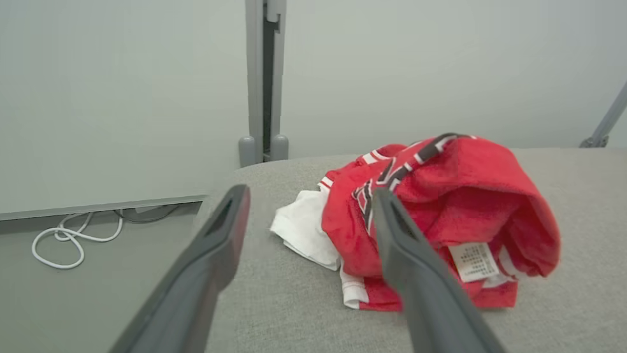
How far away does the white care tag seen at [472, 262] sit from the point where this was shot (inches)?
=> 8.2
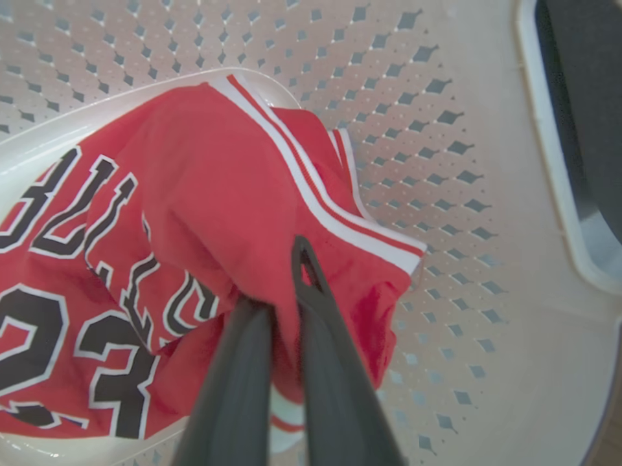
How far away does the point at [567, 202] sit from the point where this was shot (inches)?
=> 3.8
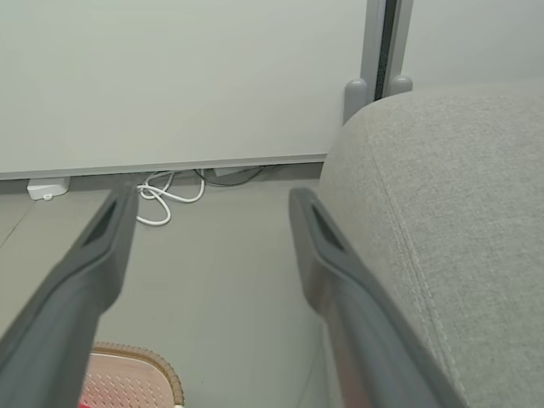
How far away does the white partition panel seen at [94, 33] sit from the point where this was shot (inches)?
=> 24.3
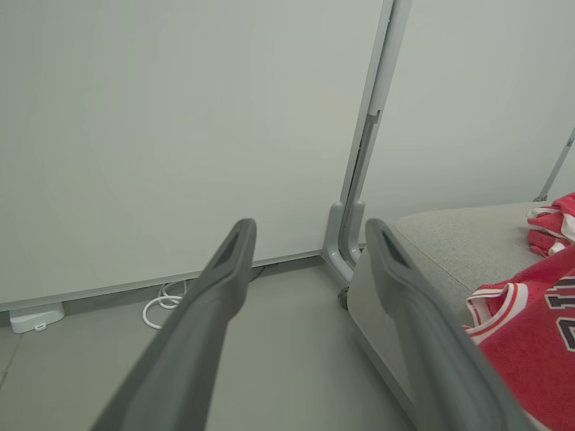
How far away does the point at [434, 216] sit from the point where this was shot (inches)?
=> 21.4
